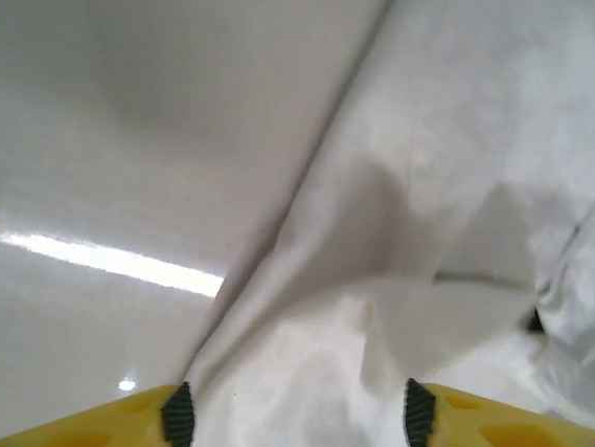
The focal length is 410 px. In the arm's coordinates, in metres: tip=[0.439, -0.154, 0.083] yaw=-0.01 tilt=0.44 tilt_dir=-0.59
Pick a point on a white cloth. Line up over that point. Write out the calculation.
White cloth: pixel (374, 314)
Spot straight below the gripper: (228, 245)
Gap right in the picture ≈ 0.067 m
Gap up in the picture ≈ -0.065 m
Picture right, in the arm's axes = (cos(yaw), sin(yaw)) = (cos(-0.01), sin(-0.01)) = (1.000, -0.010)
Picture up, in the arm's axes = (-sin(yaw), cos(yaw)) = (0.010, 1.000)
Move = gap right * picture right + gap up * picture up = 0.067 * (1.000, -0.010) + (-0.065) * (0.010, 1.000) = (0.066, -0.066) m
New position = tip + move = (0.439, -0.154) + (0.066, -0.066) = (0.505, -0.220) m
Length of the move = sqrt(0.066^2 + (-0.066)^2) = 0.093 m
Lined up before the move (within 0.02 m)? 0.093 >= 0.02, so no
